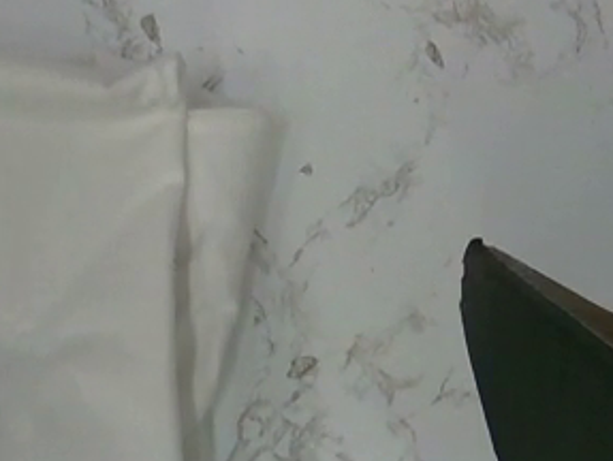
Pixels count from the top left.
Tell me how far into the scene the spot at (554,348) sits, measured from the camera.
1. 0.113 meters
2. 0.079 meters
1. 0.113 meters
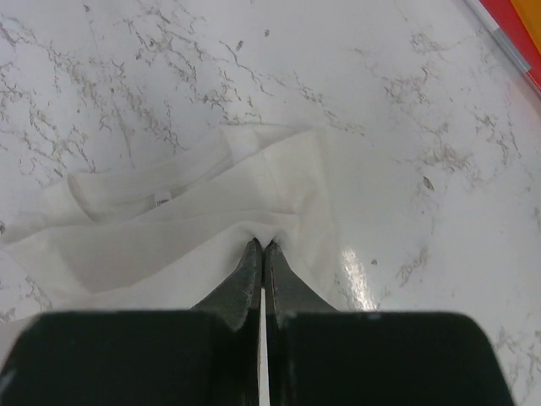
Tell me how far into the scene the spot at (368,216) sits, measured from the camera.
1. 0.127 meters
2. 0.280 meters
2. 0.280 meters
